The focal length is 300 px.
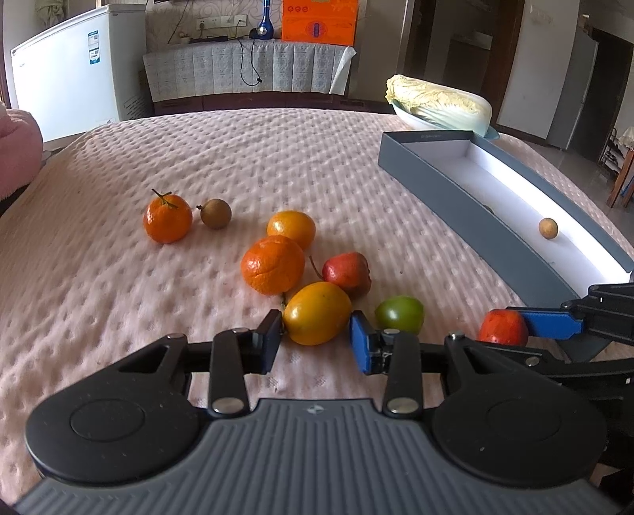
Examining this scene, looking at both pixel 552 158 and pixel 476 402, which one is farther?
pixel 552 158

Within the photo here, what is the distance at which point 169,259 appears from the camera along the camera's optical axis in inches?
7.85

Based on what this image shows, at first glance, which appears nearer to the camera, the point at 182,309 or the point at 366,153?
the point at 182,309

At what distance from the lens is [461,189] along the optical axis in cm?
22.8

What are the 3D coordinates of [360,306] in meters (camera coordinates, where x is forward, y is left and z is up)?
(0.186, -0.028, -0.037)

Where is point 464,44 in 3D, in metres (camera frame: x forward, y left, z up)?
(2.376, -1.628, 2.254)

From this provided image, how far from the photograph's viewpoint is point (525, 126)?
218.1 centimetres

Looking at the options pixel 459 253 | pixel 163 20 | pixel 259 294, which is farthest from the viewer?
pixel 163 20

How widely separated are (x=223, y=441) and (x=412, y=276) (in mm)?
184

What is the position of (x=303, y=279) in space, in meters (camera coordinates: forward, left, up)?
(0.198, 0.009, -0.021)

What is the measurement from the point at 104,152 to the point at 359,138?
0.372m

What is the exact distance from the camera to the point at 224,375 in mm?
72

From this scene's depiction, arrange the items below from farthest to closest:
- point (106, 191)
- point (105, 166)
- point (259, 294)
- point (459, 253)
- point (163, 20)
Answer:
point (163, 20) > point (105, 166) > point (106, 191) > point (459, 253) > point (259, 294)

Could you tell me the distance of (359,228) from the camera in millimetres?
243

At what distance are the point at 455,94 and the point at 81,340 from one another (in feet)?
1.853

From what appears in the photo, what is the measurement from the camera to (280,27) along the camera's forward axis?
4.890 ft

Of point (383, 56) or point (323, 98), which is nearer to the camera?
point (323, 98)

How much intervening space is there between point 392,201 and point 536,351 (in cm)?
20.0

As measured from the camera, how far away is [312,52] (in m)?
1.373

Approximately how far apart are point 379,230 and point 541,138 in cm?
326.5

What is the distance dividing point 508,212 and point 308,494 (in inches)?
13.58

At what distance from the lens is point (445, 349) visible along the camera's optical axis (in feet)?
0.298

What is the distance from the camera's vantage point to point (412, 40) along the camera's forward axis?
1.670 metres
